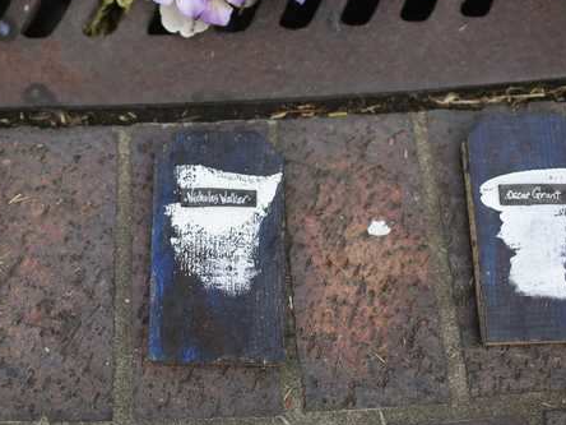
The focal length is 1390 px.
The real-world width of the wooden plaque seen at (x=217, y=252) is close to 83 millimeters.
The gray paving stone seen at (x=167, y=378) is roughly 96 millimeters across.
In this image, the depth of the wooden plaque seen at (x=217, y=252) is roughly 911 millimeters.
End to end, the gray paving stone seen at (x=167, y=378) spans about 192 millimeters.
